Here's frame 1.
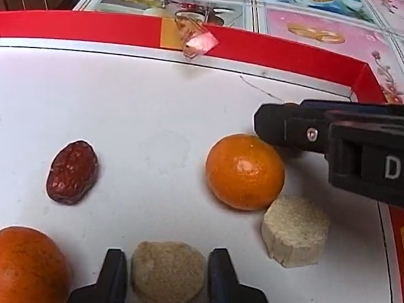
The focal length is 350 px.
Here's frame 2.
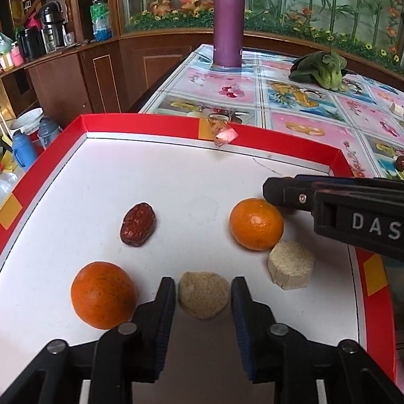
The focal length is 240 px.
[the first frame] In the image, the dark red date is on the left.
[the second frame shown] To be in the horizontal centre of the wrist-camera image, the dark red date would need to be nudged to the right.
